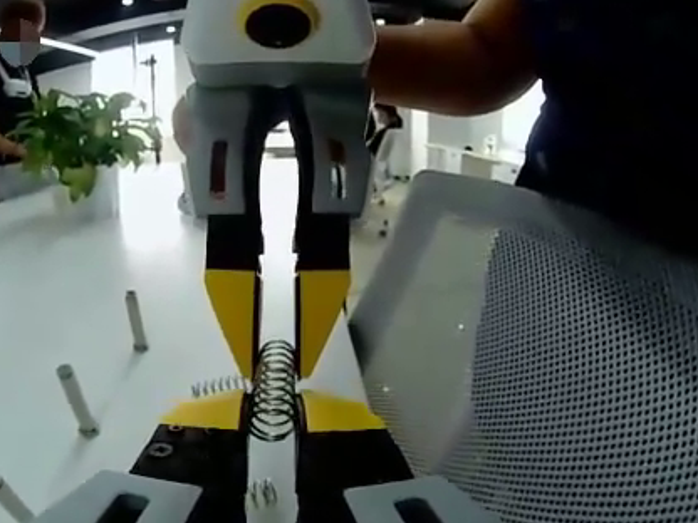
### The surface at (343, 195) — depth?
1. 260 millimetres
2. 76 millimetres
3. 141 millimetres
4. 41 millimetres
3

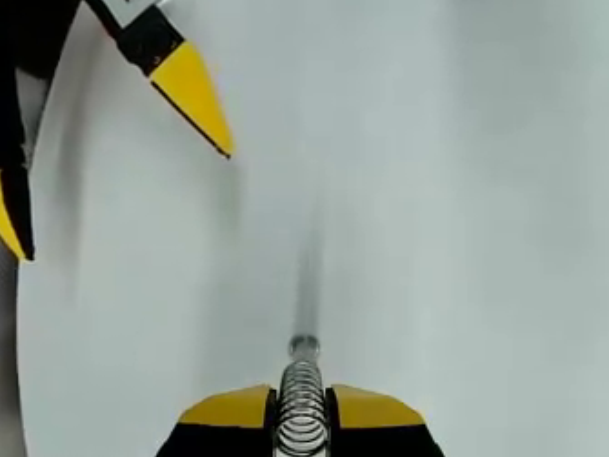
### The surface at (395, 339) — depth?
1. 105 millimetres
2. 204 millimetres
2

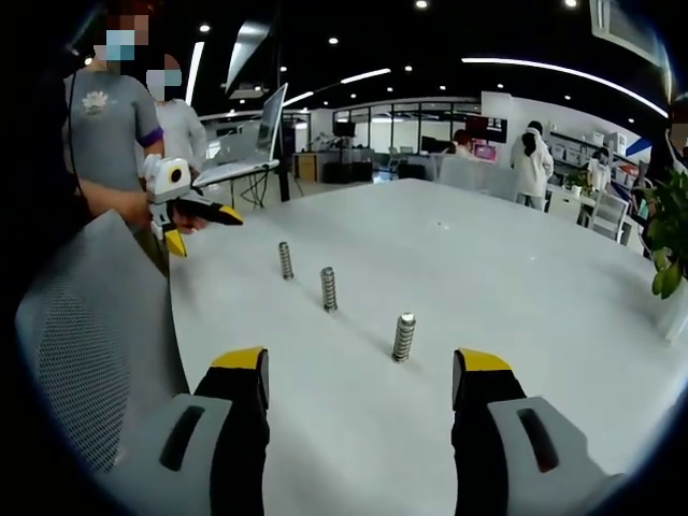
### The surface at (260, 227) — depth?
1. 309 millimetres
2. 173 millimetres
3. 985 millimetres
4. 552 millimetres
4

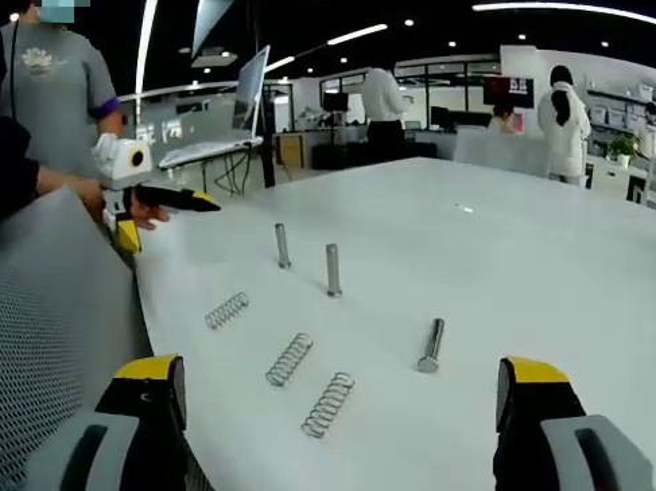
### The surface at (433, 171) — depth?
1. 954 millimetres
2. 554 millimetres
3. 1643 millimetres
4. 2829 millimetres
1

